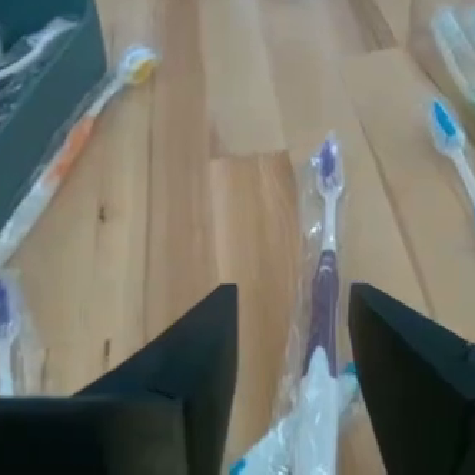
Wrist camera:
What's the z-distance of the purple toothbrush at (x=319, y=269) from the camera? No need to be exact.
21 centimetres.
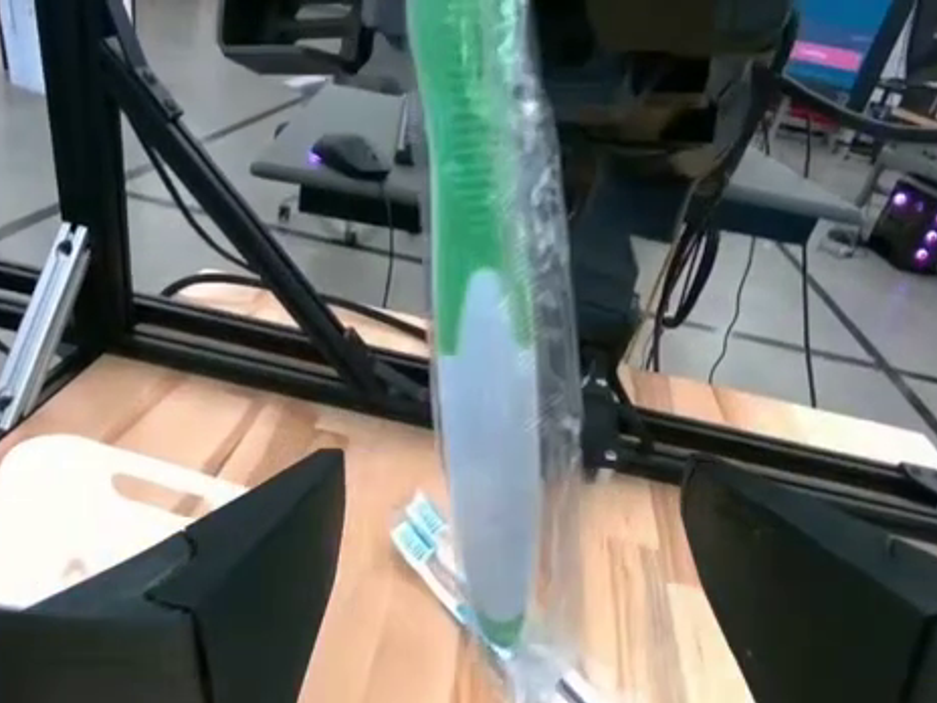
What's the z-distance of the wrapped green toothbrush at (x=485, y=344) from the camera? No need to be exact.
9 centimetres.
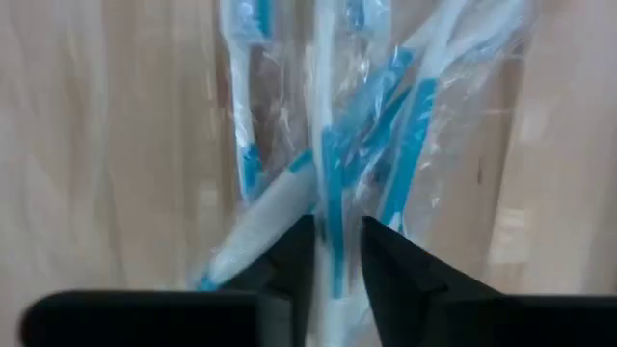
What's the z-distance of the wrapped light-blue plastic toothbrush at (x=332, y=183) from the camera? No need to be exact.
11 centimetres.
